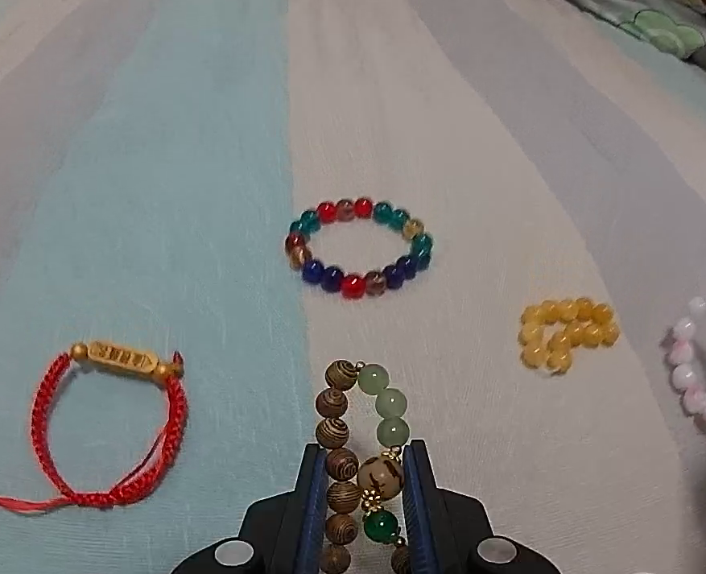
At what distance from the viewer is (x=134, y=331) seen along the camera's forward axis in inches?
7.46

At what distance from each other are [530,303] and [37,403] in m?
0.212

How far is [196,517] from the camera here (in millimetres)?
145

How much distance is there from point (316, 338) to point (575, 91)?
362mm

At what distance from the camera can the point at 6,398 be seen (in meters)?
0.163

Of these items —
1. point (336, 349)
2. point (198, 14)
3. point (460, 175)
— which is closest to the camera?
point (336, 349)

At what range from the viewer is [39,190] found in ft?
0.827

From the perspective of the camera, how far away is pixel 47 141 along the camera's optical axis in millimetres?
292

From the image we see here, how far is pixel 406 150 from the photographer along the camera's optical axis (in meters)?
0.290

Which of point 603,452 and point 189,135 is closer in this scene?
point 603,452

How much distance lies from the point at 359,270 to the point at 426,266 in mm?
30

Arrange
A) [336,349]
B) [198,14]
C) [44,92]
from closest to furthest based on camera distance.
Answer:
1. [336,349]
2. [44,92]
3. [198,14]

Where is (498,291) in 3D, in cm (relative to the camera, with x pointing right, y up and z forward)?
(6.6, -0.1, 21.9)

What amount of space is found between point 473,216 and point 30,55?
0.505 metres

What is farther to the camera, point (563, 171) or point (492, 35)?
point (492, 35)

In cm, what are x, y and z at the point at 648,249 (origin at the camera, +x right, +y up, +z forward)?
(17.2, 2.6, 25.3)

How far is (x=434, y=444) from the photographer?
6.65 inches

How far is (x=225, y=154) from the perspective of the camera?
277 millimetres

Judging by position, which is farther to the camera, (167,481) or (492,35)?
(492,35)

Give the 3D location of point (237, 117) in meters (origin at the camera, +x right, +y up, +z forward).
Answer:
(-0.076, 0.114, 0.310)

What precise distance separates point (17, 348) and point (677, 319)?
0.319 meters

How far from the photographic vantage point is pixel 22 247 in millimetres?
220

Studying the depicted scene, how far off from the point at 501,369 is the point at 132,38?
467 millimetres
